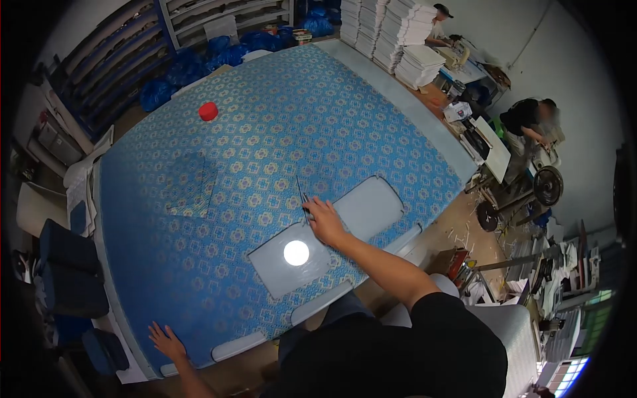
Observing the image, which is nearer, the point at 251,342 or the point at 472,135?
the point at 251,342

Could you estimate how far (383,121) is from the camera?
79.2cm

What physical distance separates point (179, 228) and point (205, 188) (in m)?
0.171

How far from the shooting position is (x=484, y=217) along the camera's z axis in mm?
1532

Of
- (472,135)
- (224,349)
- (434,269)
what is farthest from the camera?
(434,269)

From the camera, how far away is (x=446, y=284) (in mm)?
1048

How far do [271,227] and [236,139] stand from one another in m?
0.371

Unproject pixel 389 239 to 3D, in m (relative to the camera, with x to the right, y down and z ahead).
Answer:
(0.228, 0.138, 0.620)

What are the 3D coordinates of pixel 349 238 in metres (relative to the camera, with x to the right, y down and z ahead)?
(0.079, 0.110, 0.516)

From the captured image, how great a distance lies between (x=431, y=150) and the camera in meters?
0.757

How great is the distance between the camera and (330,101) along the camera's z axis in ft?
2.672

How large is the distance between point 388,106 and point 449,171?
0.398 meters

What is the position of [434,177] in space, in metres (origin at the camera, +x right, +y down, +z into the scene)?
(0.454, -0.074, 0.709)

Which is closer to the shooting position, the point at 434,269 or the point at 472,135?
the point at 472,135

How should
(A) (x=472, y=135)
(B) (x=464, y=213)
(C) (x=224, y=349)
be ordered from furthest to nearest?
1. (B) (x=464, y=213)
2. (A) (x=472, y=135)
3. (C) (x=224, y=349)

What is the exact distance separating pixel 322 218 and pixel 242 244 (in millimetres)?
261

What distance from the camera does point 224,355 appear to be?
45.3 centimetres

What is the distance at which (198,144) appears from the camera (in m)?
0.702

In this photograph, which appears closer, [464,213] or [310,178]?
[310,178]

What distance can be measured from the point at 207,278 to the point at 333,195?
19.33 inches

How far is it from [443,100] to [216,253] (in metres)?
1.291

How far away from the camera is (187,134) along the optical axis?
71.6 centimetres

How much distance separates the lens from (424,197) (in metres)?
0.675
